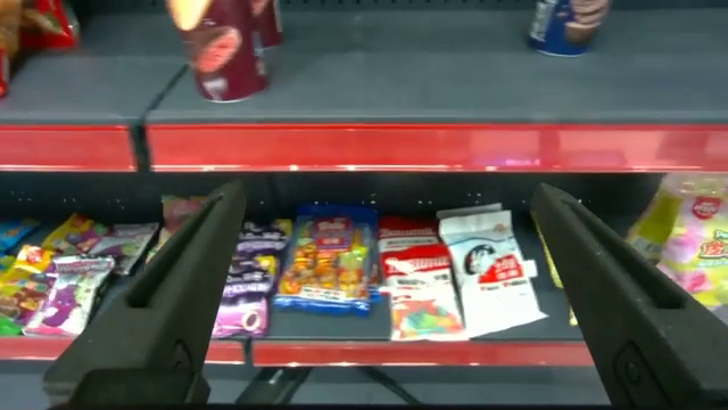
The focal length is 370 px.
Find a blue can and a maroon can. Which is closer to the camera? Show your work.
Blue can: at (567, 21), depth: about 38.8 cm
Maroon can: at (213, 22), depth: about 29.6 cm
Depths: 29.6 < 38.8
Closer to the camera: maroon can
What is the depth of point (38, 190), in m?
0.803
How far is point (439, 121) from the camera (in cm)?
31.4
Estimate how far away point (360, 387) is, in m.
0.936
